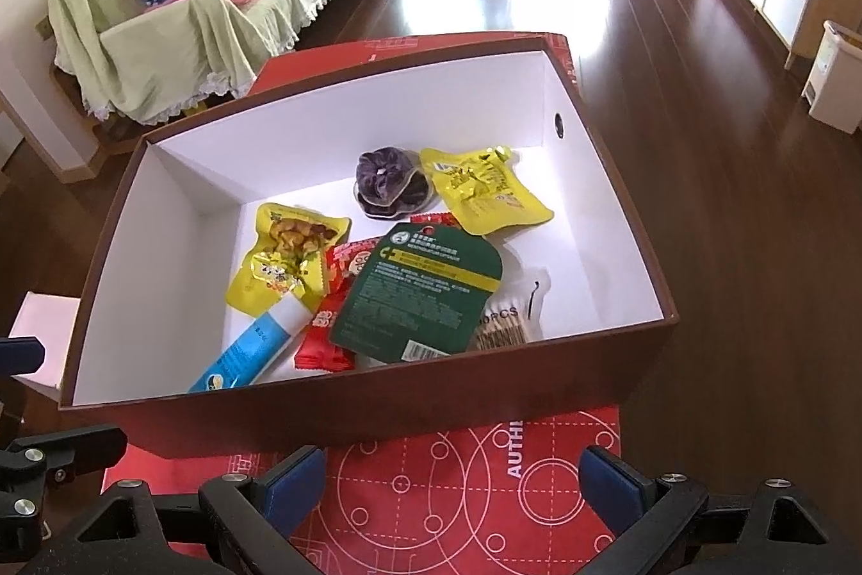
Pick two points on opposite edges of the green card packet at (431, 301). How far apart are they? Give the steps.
Real size ~ 8.5 cm
Opposite edges: (363, 268), (476, 324)
Size in the image = sqrt((476 - 363)**2 + (324 - 268)**2) = 126 px
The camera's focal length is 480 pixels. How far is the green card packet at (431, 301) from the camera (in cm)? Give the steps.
Depth = focal length * real size / size in the image = 480 * 8.5 / 126 = 32.4 cm
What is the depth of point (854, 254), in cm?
106.3
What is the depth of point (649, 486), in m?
0.094
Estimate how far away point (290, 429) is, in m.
0.264
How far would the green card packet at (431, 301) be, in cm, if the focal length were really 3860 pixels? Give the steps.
Depth = focal length * real size / size in the image = 3860 * 8.5 / 126 = 260.4 cm
